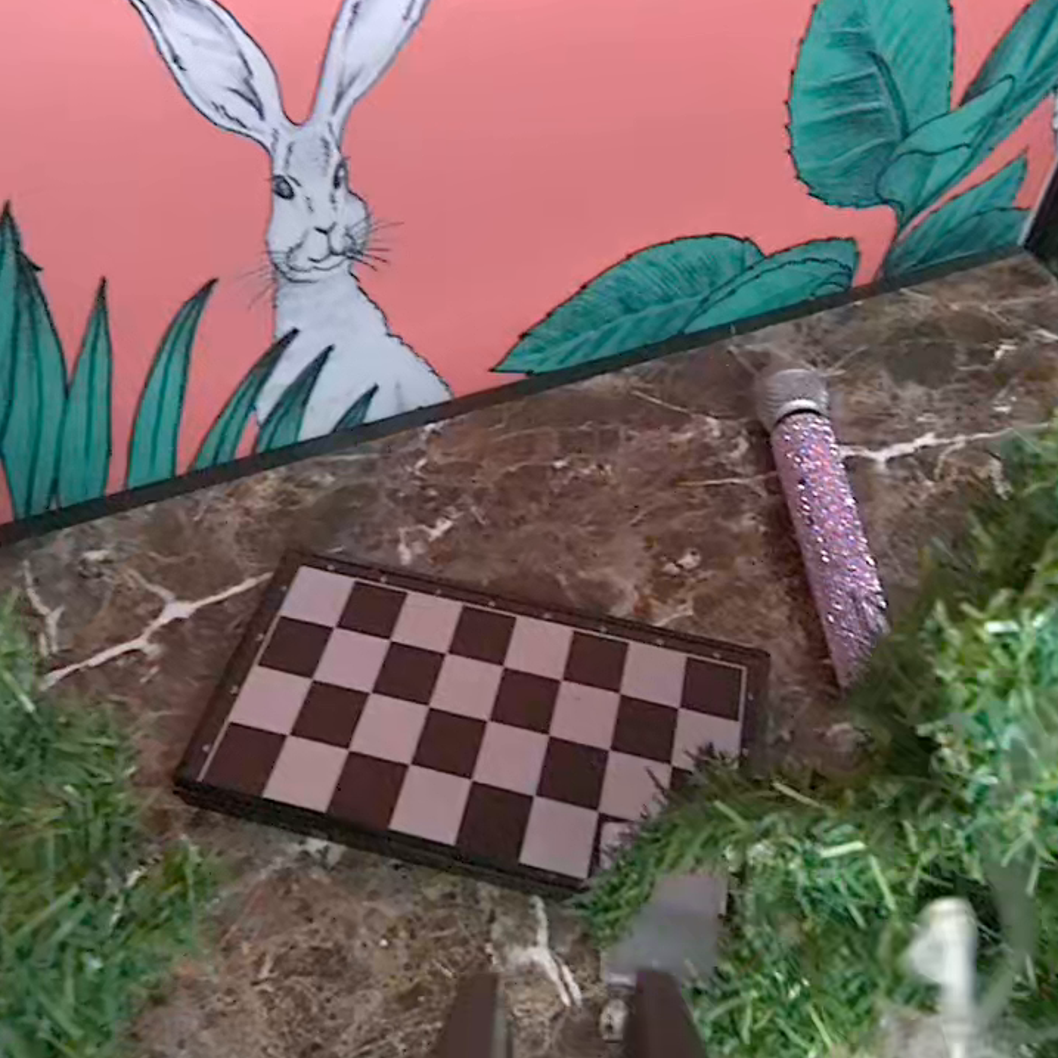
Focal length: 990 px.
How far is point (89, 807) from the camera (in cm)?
28.9
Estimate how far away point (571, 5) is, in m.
0.599
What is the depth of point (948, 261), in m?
0.907
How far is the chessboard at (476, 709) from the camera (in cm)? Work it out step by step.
Physical size: about 13.8 cm
Edges: (442, 865), (501, 600)
Apparent size = sqrt((501 - 442)^2 + (865 - 600)^2) = 271 px
Distance = focal length * physical size / apparent size = 990 * 13.8 / 271 = 50.4 cm
